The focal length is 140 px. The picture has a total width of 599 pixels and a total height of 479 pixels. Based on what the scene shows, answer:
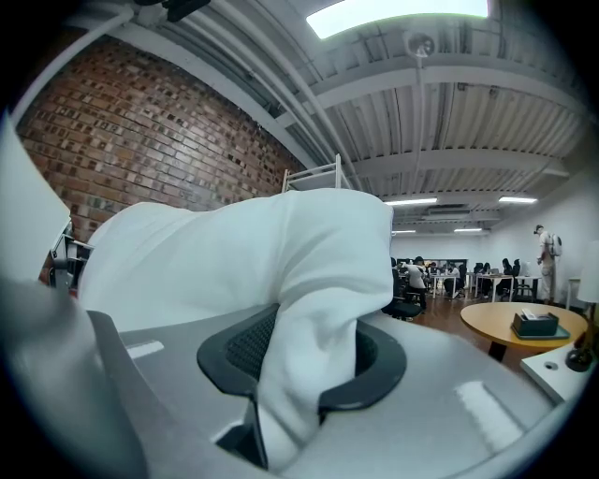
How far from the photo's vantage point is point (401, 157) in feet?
6.487

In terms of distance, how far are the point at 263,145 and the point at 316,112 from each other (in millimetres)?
681

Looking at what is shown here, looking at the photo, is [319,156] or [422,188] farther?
[422,188]

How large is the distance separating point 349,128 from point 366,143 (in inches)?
16.99

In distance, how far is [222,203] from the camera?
37.06 inches

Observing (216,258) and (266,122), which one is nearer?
(216,258)

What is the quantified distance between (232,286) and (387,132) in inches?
102.20

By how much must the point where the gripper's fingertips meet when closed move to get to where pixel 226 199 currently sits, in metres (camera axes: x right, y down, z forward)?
(-0.556, -0.322, 0.867)

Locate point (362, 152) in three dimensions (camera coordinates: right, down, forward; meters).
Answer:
(1.102, -1.492, 2.221)

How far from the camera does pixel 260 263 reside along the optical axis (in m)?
0.110

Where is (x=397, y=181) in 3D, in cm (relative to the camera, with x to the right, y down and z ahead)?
(223.0, -127.0, 280.4)

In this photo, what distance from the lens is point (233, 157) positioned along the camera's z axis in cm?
99.9

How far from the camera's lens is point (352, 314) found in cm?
7.5

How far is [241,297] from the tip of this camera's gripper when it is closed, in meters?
0.041

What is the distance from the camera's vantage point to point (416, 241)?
3.942m

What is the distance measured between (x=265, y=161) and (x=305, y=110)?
72.3 cm

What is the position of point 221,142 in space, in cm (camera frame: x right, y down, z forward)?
(-62.7, -72.5, 89.6)

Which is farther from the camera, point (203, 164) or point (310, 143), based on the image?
point (310, 143)

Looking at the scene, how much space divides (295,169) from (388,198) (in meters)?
3.151

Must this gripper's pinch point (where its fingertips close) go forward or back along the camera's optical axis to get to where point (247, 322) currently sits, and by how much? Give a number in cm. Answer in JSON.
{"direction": "back", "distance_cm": 3.6}

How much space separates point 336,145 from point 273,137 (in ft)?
3.130

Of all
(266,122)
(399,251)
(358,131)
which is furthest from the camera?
(399,251)

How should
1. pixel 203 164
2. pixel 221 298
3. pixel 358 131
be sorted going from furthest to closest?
pixel 358 131 > pixel 203 164 > pixel 221 298

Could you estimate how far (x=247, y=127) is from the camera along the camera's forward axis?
3.558 ft

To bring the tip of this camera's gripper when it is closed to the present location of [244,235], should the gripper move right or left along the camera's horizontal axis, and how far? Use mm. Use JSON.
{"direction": "left", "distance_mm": 42}

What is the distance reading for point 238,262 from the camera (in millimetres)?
110

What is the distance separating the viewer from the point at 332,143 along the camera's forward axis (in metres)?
1.820
